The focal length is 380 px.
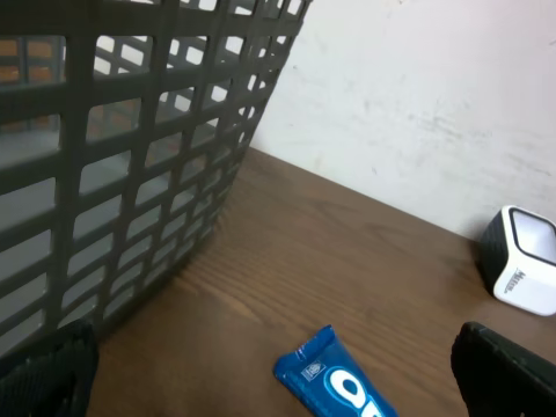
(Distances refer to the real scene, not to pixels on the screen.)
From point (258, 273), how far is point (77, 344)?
0.942 feet

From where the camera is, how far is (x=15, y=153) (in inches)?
13.50

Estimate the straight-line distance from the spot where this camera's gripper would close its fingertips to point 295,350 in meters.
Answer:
0.213

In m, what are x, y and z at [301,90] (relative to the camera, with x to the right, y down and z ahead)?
(0.036, -0.180, 0.576)

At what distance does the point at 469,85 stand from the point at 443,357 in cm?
35.9

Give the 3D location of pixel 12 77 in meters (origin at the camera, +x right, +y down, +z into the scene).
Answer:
(-0.244, -0.121, 0.338)

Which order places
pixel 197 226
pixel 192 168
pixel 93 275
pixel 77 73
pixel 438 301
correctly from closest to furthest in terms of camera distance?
pixel 77 73 → pixel 93 275 → pixel 192 168 → pixel 197 226 → pixel 438 301

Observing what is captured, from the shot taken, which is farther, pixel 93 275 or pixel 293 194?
pixel 293 194

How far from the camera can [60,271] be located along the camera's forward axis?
152 mm

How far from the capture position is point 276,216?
0.477 m

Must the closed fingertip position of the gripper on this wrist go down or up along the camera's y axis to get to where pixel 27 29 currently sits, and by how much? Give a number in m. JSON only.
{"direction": "up", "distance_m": 0.076}

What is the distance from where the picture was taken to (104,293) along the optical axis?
0.204 m

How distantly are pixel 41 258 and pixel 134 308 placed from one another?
163mm

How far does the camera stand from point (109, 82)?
0.121 metres

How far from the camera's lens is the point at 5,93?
0.091m

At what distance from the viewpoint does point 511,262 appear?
45.4 cm

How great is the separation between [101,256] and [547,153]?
1.909ft

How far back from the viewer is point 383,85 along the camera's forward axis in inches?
21.30

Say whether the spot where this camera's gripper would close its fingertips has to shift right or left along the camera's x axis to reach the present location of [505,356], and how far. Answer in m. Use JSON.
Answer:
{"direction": "right", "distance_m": 0.048}

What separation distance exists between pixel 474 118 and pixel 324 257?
0.990 ft

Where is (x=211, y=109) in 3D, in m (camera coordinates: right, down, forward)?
(-0.035, -0.052, 0.198)

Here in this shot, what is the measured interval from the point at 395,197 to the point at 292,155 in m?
0.181

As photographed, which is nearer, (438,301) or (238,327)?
(238,327)

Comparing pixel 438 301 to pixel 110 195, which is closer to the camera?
pixel 110 195

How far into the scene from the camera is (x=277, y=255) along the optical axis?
40.8 cm

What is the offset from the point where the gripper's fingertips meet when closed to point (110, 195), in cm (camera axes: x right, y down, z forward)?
(-6.8, -4.0, 6.1)

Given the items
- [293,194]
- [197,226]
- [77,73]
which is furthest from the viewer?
[293,194]
